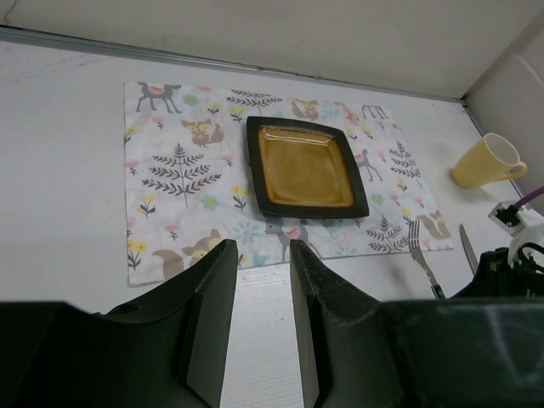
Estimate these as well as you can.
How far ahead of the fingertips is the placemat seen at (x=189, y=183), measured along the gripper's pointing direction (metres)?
0.262 metres

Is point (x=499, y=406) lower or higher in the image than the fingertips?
lower

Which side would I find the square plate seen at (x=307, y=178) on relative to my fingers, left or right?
right

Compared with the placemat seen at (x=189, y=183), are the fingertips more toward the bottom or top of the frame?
bottom

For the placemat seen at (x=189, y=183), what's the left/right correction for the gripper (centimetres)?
11.9 centimetres to the left

